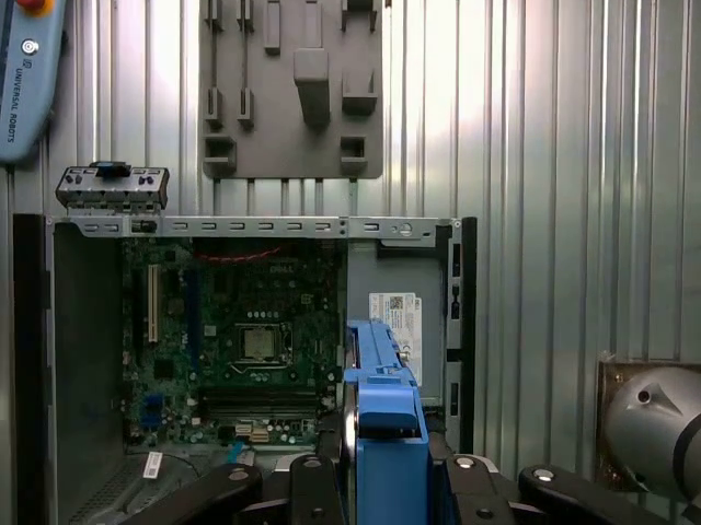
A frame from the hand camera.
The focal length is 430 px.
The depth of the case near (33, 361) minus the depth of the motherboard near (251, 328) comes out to -154 mm.
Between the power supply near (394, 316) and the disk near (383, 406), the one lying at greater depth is the power supply.
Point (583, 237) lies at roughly 518 mm from the camera.
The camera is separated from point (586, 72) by 515 mm.
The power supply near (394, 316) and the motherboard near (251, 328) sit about 200 mm from each other.
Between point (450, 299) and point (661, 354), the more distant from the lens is point (661, 354).
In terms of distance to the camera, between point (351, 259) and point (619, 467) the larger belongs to point (619, 467).
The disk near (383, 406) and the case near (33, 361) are 325 mm apart.
